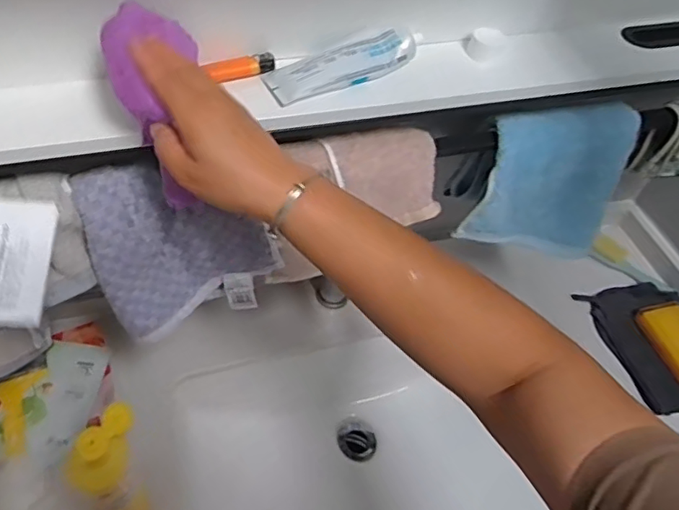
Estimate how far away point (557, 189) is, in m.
0.604
